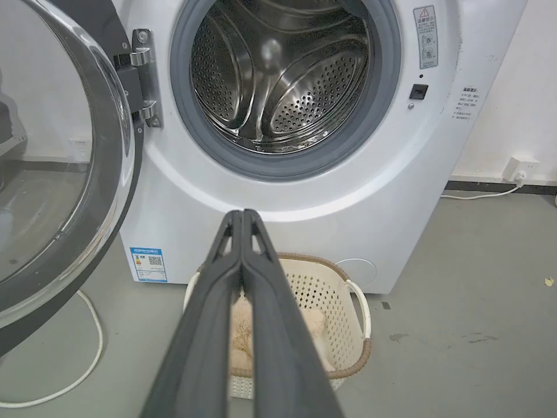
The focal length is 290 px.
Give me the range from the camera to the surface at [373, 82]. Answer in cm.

I'd say 44.6 cm.

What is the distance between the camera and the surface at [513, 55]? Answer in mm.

Estimated at 913 mm.

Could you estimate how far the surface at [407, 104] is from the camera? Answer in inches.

The camera is 17.9 in from the surface at [407, 104].

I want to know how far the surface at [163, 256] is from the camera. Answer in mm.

About 598 mm from the camera.

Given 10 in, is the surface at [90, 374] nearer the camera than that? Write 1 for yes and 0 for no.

0

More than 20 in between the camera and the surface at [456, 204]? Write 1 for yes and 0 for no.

1

